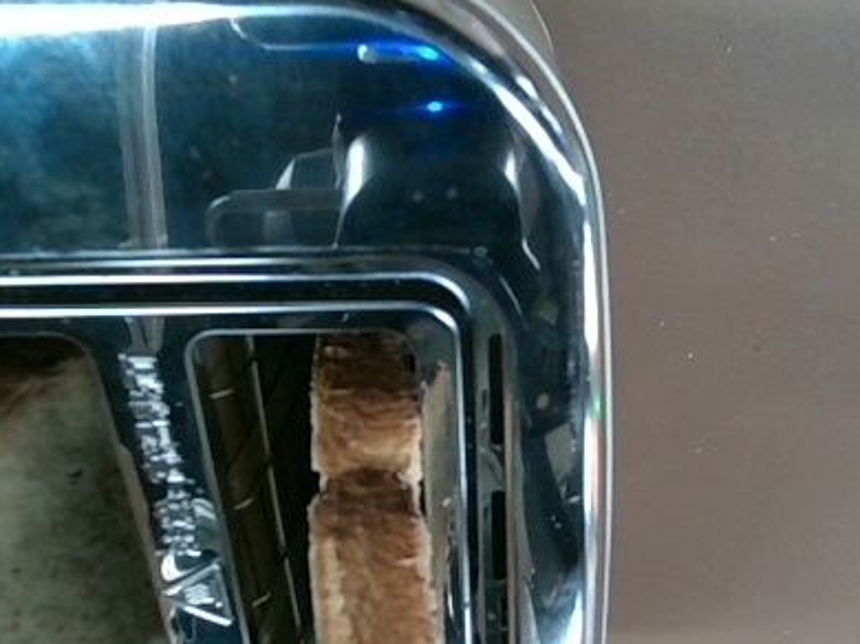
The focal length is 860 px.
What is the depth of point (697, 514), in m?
0.378
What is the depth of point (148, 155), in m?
0.119
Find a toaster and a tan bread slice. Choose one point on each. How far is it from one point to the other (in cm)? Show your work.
Toaster: at (184, 151), depth ≈ 11.8 cm
Tan bread slice: at (380, 636), depth ≈ 11.5 cm
Offset across the image ≈ 7.2 cm
Depth offset = 11.8 - 11.5 = 0.3 cm
Distance = √(offset across the image² + depth offset²) = √(7.2² + 0.3²) = 7.2 cm
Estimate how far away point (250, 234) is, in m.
0.124
